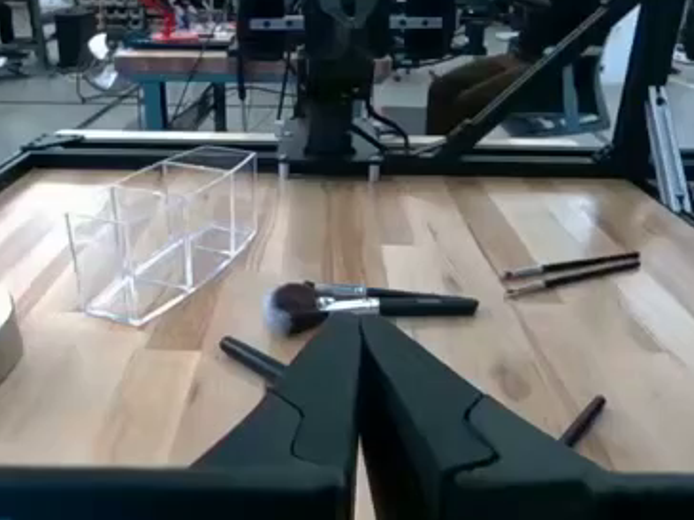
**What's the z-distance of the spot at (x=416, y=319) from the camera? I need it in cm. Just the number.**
44.9

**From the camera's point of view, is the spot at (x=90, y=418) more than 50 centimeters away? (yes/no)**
No.

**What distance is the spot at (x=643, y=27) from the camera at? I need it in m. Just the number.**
0.713

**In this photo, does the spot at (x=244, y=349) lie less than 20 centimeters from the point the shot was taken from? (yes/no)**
No.

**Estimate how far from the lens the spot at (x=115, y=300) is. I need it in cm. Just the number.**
45.0

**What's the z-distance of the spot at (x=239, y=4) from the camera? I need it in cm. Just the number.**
53.2

